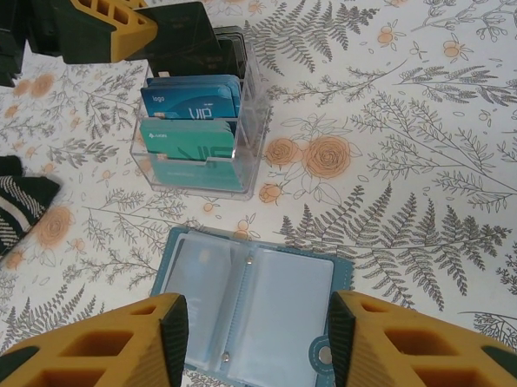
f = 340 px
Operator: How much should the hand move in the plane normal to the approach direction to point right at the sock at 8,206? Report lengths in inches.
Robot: left: 10.9 / down: 4.6
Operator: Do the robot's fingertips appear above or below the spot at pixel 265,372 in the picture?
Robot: above
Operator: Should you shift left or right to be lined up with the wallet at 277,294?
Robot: right
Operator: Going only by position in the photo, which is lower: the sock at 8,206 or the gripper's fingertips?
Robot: the gripper's fingertips
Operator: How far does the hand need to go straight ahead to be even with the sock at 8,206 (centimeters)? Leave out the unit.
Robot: 25.9
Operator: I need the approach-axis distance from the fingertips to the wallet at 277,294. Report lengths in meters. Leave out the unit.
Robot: 0.125
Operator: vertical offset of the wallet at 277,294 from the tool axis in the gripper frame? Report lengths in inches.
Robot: down: 4.5
